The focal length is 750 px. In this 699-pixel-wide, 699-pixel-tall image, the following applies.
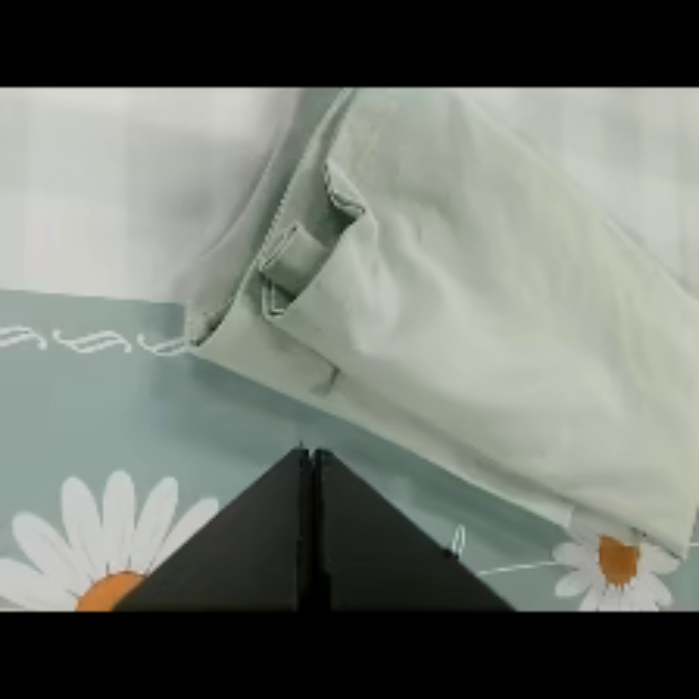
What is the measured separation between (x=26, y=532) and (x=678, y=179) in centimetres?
46.6

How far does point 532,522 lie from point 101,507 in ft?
0.80

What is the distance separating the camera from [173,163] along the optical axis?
0.33 meters

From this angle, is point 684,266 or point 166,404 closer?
point 166,404

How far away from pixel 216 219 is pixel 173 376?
0.239 feet

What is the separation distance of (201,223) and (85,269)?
0.06 meters

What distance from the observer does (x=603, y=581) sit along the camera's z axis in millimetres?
451

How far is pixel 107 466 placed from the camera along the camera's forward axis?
0.990ft

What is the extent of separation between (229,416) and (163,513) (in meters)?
0.05

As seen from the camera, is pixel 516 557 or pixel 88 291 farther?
pixel 516 557

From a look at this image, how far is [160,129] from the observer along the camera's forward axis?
323 mm

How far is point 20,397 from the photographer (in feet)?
0.94

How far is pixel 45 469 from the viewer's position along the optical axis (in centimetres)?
28.9

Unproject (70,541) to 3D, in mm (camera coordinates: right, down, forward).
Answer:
(-100, 70, 293)

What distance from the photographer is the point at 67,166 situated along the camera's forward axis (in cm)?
30.2

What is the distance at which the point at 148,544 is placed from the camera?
30.8cm

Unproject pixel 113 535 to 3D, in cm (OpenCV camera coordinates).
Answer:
(-8.5, 7.0, 30.1)

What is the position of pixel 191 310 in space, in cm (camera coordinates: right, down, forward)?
(-5.8, -2.2, 32.5)

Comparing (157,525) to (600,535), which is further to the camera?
(600,535)

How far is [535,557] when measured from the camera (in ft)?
1.39

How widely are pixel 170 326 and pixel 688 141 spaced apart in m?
0.41
